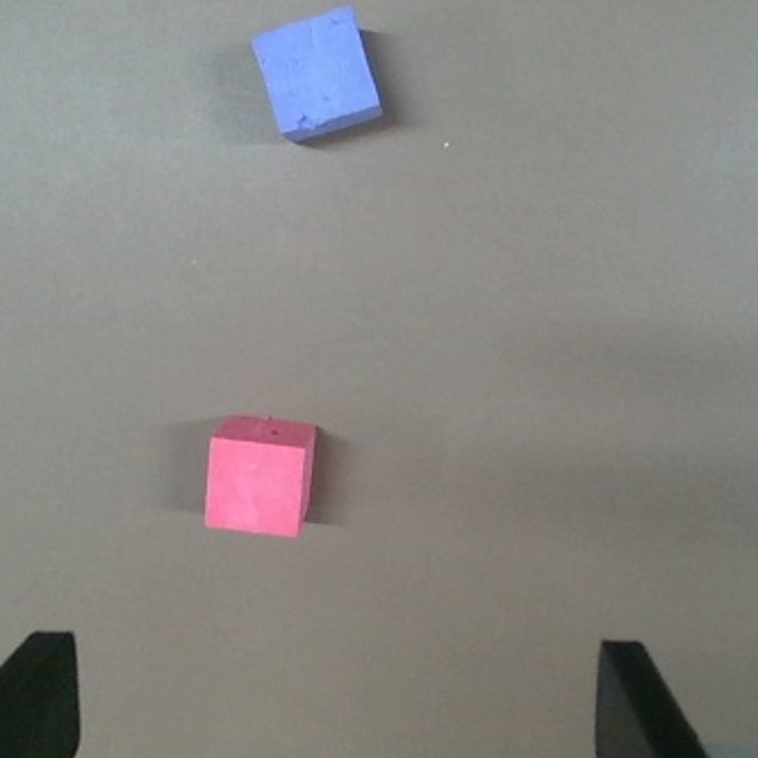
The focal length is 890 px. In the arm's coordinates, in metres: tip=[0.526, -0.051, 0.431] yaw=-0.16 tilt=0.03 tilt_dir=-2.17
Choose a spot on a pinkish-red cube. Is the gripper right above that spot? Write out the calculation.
Pinkish-red cube: at (258, 488)
Going straight down, the gripper lands at: (388, 372)
Error right in the image ≈ -0.081 m
Error up in the image ≈ -0.064 m
Image right, in the arm's axes = (cos(yaw), sin(yaw)) = (cos(-0.16), sin(-0.16)) = (0.987, -0.159)
Image up, in the arm's axes = (-sin(yaw), cos(yaw)) = (0.159, 0.987)
Move = error right · image right + error up · image up = -0.081 · (0.987, -0.159) + (-0.064) · (0.159, 0.987) = (-0.090, -0.050) m
Target = tip + move = (0.526, -0.051) + (-0.090, -0.050) = (0.436, -0.101) m
Distance to move = √((-0.090)² + (-0.050)²) = 0.103 m
Lined up (within 0.02 m)? 0.103 ≥ 0.02, so no
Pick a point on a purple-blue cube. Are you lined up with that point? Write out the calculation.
Purple-blue cube: at (312, 60)
Going straight down, the gripper lands at: (388, 372)
Error right in the image ≈ -0.039 m
Error up in the image ≈ 0.192 m
Image right, in the arm's axes = (cos(yaw), sin(yaw)) = (cos(-0.16), sin(-0.16)) = (0.987, -0.159)
Image up, in the arm's axes = (-sin(yaw), cos(yaw)) = (0.159, 0.987)
Move = error right · image right + error up · image up = -0.039 · (0.987, -0.159) + 0.192 · (0.159, 0.987) = (-0.008, 0.196) m
Target = tip + move = (0.526, -0.051) + (-0.008, 0.196) = (0.518, 0.145) m
Distance to move = √((-0.008)² + 0.196²) = 0.196 m
Lined up (within 0.02 m)? 0.196 ≥ 0.02, so no
